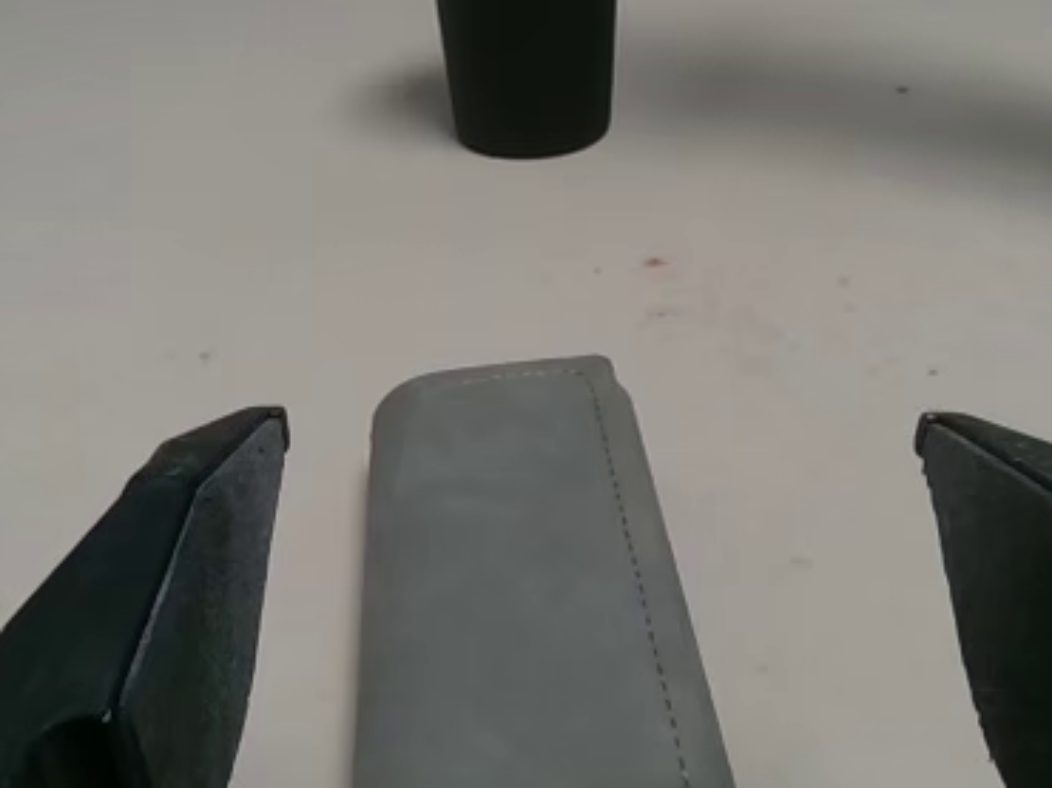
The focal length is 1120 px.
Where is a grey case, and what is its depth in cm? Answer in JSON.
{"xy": [535, 718], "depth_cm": 17.0}
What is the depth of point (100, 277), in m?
0.354
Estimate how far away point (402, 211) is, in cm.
37.9
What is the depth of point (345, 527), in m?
0.247
